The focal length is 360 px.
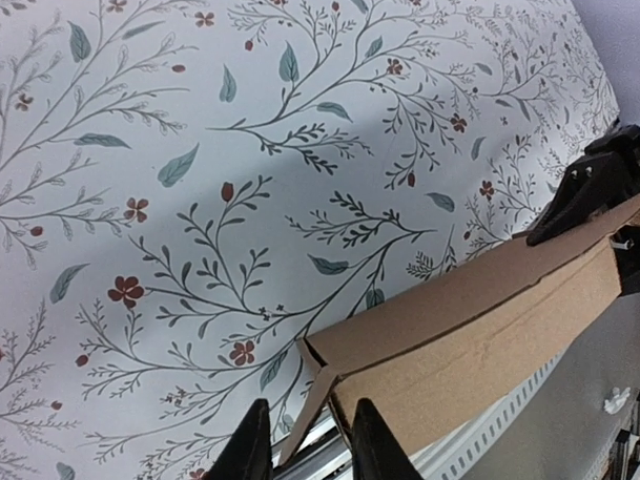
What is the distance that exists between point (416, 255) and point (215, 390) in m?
0.165

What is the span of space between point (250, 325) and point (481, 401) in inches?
5.29

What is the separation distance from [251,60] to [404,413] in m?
0.217

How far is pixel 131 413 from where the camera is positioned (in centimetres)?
17.6

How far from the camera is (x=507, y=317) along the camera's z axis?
0.465 feet

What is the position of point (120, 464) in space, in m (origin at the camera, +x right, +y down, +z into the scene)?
(-0.123, 0.141, 0.169)

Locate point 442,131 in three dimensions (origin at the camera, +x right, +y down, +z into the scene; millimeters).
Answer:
(100, -87, 271)

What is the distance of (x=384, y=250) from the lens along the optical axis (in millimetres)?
244

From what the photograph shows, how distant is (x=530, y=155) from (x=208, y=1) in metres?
0.327

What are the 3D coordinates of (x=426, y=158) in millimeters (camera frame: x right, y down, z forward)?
(82, -63, 262)

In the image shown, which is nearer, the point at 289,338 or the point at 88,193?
the point at 88,193

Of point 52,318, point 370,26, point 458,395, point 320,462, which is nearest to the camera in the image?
point 458,395

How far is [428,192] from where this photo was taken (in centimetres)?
26.2

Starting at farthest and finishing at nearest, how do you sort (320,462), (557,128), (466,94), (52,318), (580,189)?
(557,128) → (466,94) → (320,462) → (580,189) → (52,318)

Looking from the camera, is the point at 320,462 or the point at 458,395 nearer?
the point at 458,395

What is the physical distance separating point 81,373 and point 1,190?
117 millimetres

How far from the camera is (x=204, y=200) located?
0.651 ft

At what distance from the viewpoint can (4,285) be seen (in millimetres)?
149

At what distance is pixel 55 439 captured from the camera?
6.06 inches

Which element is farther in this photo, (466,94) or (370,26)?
(466,94)

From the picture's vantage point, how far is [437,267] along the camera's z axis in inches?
10.36

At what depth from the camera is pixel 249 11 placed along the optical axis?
210 millimetres

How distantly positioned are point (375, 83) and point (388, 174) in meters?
0.070
